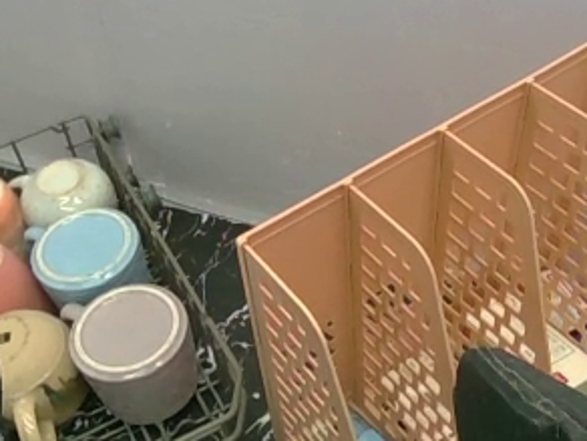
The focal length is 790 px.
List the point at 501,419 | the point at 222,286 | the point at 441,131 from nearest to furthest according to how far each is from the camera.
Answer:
1. the point at 501,419
2. the point at 441,131
3. the point at 222,286

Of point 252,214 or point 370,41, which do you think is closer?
point 370,41

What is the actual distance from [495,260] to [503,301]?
0.035 m

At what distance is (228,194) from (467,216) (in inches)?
15.27

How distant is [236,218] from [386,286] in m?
0.374

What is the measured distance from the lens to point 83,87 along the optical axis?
2.831ft

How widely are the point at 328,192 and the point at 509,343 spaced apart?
0.650ft

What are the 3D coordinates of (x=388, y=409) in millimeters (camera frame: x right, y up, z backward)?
(77, -154, -637)

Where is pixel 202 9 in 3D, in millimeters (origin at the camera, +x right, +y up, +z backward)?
(-84, 192, -735)

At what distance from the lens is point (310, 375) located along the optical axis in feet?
1.611

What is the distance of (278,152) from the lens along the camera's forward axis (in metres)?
0.818

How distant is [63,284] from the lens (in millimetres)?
705

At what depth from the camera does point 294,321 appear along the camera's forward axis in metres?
0.465

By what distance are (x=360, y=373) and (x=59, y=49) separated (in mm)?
469

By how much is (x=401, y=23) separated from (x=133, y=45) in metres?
0.278

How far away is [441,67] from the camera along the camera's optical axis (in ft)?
2.236

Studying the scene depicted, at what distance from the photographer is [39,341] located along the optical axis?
0.657 metres

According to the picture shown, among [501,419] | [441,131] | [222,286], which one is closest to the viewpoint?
[501,419]

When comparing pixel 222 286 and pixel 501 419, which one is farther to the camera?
pixel 222 286

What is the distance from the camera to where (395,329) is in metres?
0.549

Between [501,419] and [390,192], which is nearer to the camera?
[501,419]

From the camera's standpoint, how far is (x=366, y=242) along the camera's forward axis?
52.3 cm

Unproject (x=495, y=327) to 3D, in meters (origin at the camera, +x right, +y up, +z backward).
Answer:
(0.152, -0.081, -0.597)
